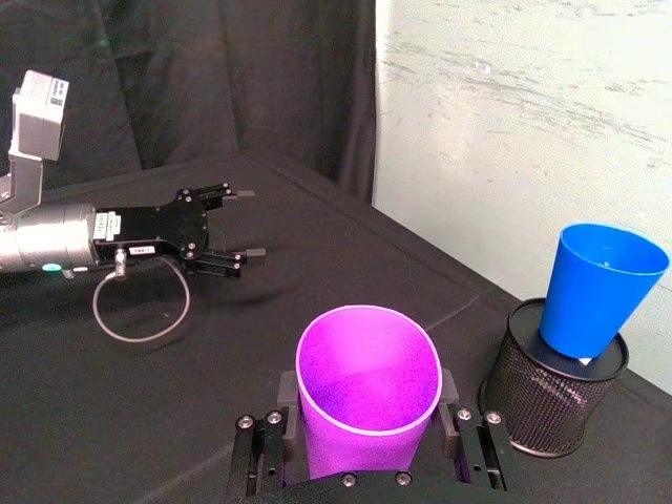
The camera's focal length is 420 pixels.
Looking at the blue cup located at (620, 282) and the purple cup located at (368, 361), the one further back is the blue cup.
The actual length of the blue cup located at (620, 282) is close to 9 centimeters.
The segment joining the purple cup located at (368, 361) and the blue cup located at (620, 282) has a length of 18 centimeters.
